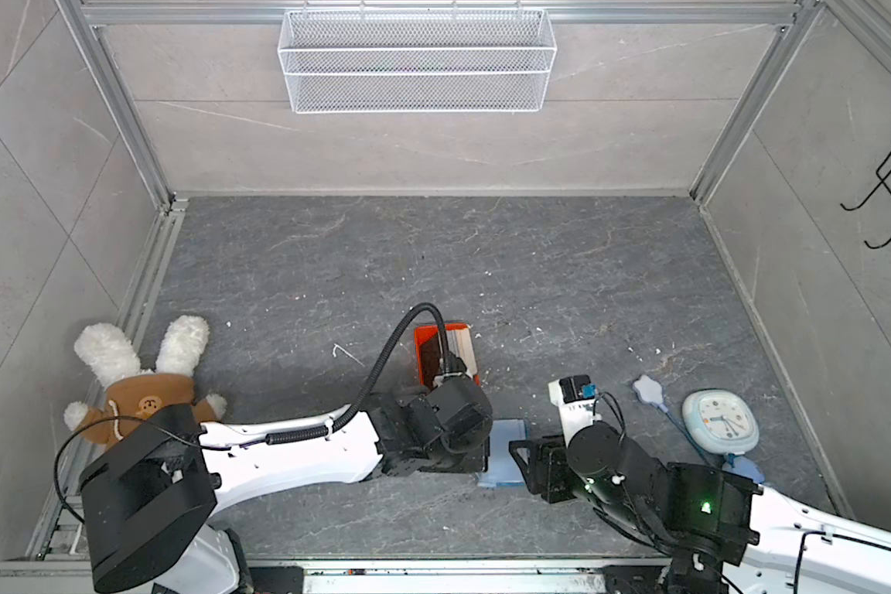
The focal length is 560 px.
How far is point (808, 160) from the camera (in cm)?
96.0
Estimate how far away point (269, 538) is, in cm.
80.2
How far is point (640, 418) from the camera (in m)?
0.917
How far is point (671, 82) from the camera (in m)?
1.061
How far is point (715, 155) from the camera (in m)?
1.182
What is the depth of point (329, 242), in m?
1.151
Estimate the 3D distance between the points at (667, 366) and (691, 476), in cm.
43.8
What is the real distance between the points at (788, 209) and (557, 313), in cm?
44.3
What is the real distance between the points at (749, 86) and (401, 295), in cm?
76.6
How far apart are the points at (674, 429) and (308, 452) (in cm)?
66.0
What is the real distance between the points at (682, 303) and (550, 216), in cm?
30.8
